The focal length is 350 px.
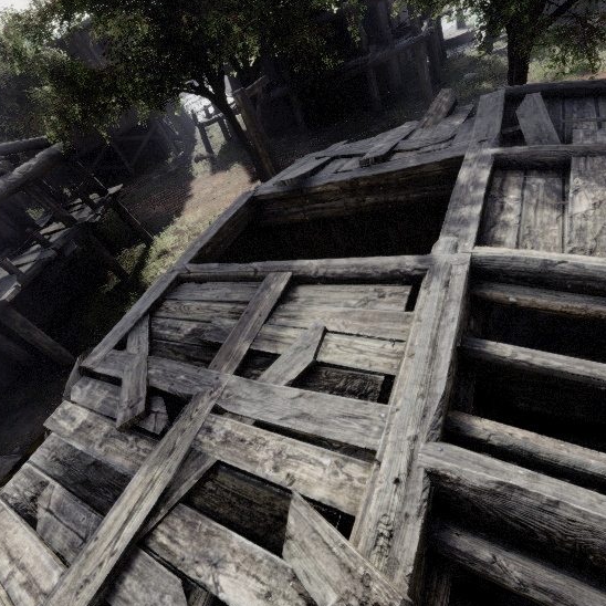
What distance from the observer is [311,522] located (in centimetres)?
255

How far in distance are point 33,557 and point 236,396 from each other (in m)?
2.24

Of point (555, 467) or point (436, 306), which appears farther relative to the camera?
point (436, 306)

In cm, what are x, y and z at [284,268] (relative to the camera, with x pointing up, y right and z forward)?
(49, -26, 489)

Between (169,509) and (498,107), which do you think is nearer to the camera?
(169,509)

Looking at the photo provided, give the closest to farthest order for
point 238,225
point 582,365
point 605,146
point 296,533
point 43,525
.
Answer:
1. point 296,533
2. point 582,365
3. point 43,525
4. point 605,146
5. point 238,225

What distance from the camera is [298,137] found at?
65.3ft

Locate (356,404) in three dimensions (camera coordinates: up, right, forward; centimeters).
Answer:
(-86, 45, 305)

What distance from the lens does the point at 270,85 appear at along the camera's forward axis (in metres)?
20.7

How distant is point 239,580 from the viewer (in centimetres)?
252

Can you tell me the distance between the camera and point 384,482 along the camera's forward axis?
252 cm

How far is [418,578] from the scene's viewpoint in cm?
225

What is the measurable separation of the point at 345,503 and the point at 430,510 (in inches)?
22.9

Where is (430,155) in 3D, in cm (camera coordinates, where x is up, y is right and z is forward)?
(235, 202, 563)

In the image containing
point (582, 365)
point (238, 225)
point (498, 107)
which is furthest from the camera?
point (238, 225)

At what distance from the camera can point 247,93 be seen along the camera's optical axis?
8.88 m

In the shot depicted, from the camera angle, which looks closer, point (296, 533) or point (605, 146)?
point (296, 533)

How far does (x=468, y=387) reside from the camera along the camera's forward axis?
3319mm

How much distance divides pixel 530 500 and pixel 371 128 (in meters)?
18.1

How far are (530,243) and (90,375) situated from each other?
20.2 ft

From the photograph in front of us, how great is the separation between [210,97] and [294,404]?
1507 centimetres

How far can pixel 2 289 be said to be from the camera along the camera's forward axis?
970 centimetres

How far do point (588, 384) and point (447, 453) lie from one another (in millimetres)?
1399
